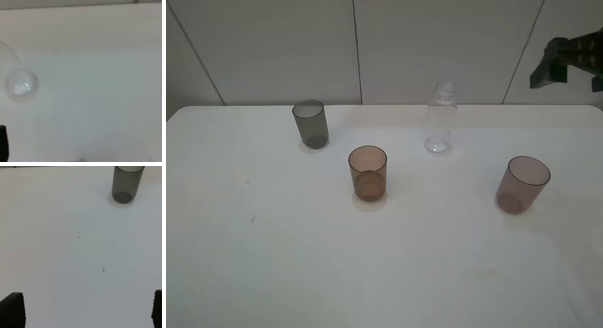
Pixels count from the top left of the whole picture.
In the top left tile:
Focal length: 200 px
How far back from the lens is point (124, 99) (cm)? Leave out the unit.
37.9
What's the camera depth reading for the bottle at (3, 69) (cm)? Leave out the unit.
42.3
quick q: point (96, 140) under 60 cm from the cam?
Yes
Find the depth of point (44, 8). Answer in cm. Leave out the unit.
48.9
Tell me the distance between the bottle at (3, 69) and point (44, 8). Answer in cm. Leave out the unit.
17.6
Depth check: which is nearer the camera, point (32, 142) or point (130, 42)?
point (32, 142)
What depth does the camera see point (48, 107) at (cm)? Leave out the unit.
38.6
